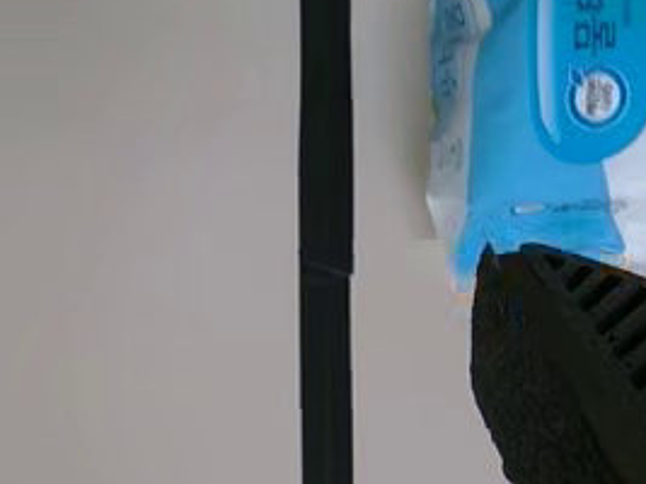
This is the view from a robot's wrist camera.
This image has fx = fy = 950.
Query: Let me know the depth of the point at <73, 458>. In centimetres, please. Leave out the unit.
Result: 31.7
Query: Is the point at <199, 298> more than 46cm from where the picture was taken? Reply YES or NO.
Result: NO
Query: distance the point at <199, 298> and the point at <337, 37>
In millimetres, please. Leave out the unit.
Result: 106
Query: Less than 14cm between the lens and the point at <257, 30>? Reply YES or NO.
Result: NO
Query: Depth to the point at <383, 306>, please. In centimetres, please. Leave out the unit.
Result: 34.4
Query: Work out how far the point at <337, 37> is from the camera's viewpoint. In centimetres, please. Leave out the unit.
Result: 34.4
